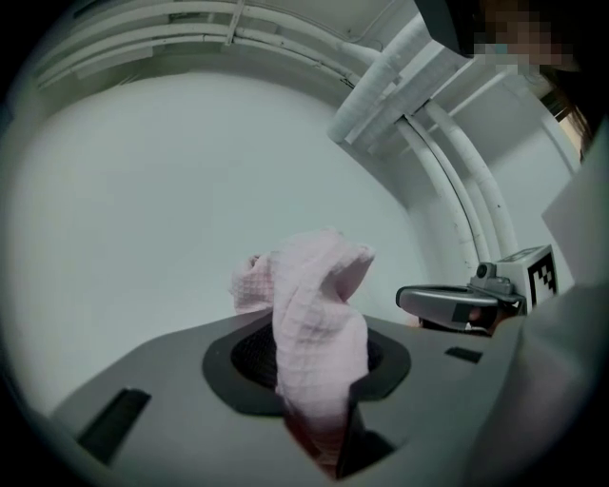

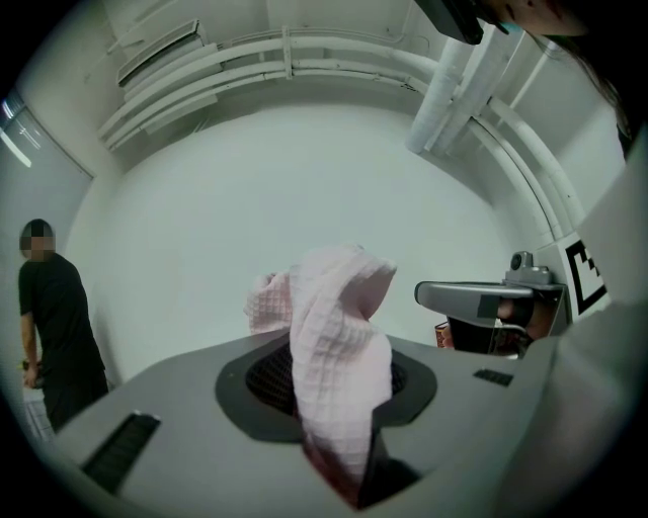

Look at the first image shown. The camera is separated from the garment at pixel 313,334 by 65 millimetres.
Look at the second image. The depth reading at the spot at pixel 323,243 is 559 millimetres.
